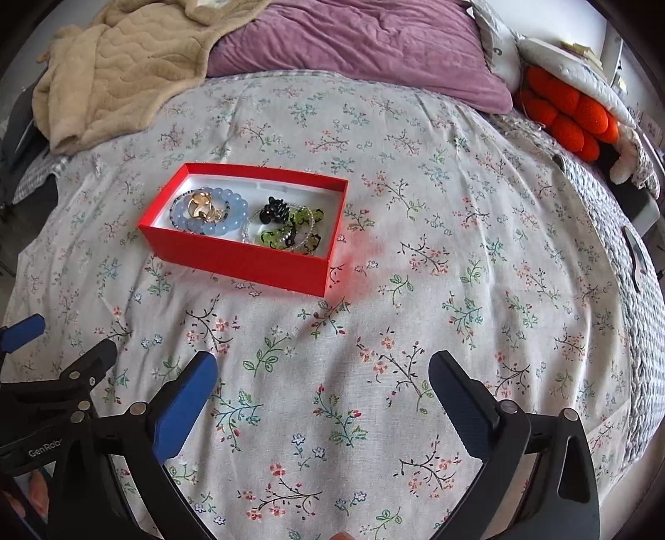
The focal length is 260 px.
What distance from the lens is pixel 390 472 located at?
0.147 m

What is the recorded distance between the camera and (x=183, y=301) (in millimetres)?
210

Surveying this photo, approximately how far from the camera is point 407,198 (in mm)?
284

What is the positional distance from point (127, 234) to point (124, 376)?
0.558ft

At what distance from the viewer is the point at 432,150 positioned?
328 millimetres

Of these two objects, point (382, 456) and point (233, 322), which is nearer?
point (382, 456)

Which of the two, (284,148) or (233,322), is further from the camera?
(284,148)

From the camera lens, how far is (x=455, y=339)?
20.2 centimetres

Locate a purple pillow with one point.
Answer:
(366, 37)

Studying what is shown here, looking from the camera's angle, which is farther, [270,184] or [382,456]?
[270,184]

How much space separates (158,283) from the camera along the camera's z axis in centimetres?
21.8

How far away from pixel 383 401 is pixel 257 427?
0.324 feet

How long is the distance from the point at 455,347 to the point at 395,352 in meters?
0.058

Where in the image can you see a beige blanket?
[121,70]

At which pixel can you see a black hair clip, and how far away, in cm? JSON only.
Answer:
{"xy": [274, 210], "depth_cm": 20.9}

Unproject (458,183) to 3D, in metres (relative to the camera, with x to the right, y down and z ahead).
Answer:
(0.184, -0.134, 0.301)

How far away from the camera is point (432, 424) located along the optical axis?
0.167 m

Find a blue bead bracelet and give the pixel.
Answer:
[216,226]

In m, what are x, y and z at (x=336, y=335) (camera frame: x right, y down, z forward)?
(0.009, 0.044, 0.202)

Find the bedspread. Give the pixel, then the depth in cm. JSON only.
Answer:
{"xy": [457, 249], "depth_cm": 25.1}

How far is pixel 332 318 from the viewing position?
0.679 ft

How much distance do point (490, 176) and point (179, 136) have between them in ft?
1.680
